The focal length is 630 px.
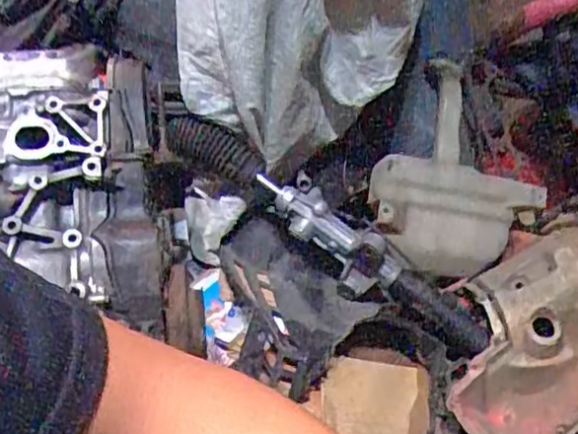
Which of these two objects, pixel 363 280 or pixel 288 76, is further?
pixel 363 280

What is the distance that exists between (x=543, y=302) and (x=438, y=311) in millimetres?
158

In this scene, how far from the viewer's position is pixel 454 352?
0.977 m

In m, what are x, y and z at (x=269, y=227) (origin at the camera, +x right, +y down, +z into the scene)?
(-0.032, 0.017, 1.054)

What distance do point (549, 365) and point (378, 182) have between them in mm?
386

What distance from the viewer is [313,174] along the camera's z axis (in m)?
1.018

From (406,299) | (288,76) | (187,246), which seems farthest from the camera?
(187,246)

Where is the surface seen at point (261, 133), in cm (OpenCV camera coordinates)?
(-4.2, -13.0, 97.4)

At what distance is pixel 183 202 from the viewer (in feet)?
3.685

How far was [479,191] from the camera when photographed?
102.7cm

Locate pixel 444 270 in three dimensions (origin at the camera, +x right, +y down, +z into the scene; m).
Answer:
(0.252, 0.087, 1.014)

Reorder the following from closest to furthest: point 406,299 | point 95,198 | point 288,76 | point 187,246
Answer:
point 95,198 → point 288,76 → point 406,299 → point 187,246

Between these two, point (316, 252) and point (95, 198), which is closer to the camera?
point (95, 198)

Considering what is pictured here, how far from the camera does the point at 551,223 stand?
1178mm

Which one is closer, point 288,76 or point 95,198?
point 95,198

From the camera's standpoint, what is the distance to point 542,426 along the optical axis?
35.32 inches

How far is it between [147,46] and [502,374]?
29.07 inches

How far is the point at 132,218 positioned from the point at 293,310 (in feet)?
1.287

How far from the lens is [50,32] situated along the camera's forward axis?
854mm

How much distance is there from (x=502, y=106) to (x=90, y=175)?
0.680 meters

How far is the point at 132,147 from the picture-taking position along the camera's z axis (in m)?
0.774

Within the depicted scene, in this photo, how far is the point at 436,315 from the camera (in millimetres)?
996

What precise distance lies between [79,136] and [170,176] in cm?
32.9
